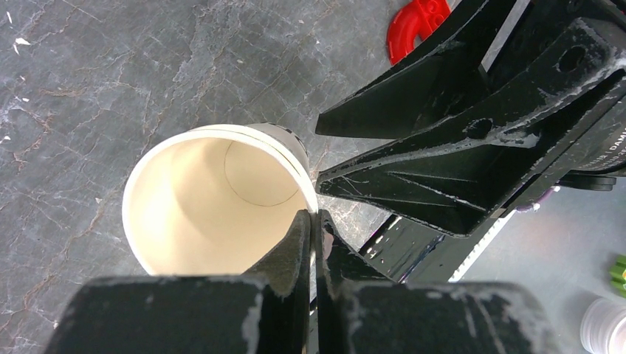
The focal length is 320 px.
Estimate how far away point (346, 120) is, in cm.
18.6
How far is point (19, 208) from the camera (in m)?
0.243
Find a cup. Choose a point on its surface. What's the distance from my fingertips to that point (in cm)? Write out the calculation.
Where the fingertips would meet: at (313, 217), depth ~ 14.9 cm
Cup: at (218, 189), depth ~ 19.7 cm
Ahead = object depth - fingertip depth = 19.7 - 14.9 = 4.8 cm
Right of the fingertips ~ -6.0 cm
Down from the fingertips ~ -1.1 cm
Straight-line distance = sqrt(ahead**2 + right**2 + down**2) = sqrt(4.8**2 + (-6.0)**2 + (-1.1)**2) = 7.8 cm
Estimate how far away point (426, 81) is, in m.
0.166
